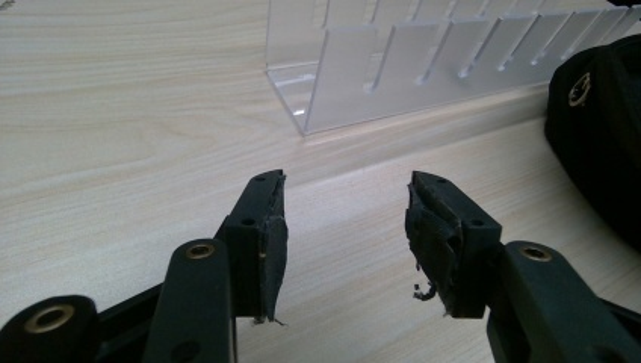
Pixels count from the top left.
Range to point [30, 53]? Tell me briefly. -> Close to 196 millimetres.
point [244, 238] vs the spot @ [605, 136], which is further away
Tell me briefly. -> Looks like the spot @ [605, 136].
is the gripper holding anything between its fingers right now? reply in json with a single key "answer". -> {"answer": "no"}
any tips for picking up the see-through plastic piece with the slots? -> grip one of its flat walls gently and lift slowly so the plastic doesn't crack or get scratched.
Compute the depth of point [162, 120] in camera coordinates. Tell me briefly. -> 186 millimetres or so.
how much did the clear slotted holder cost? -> i can't tell what it cost from a photo.
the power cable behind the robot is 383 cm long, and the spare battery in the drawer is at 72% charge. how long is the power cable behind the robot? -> the power cable is 383 cm long.
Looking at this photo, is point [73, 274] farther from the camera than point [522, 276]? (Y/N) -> Y
